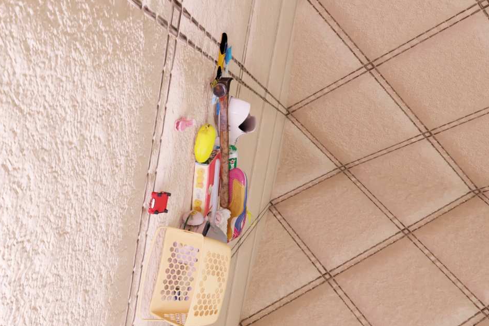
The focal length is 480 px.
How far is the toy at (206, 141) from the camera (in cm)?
110.8
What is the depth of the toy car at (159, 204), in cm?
86.9
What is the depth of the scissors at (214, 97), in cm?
122.5
